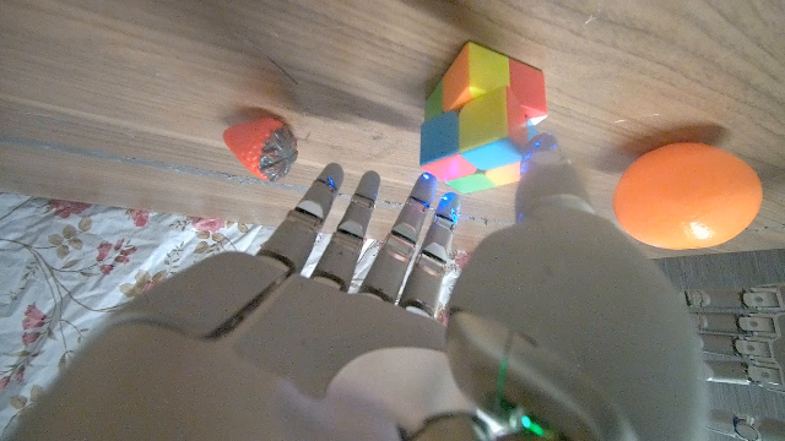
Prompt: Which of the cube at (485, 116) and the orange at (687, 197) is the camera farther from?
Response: the orange

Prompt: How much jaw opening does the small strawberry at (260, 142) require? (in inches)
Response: 1.6 inches

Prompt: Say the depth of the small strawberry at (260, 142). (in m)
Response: 0.183 metres

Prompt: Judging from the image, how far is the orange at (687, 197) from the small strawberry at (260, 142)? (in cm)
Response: 28.0 centimetres

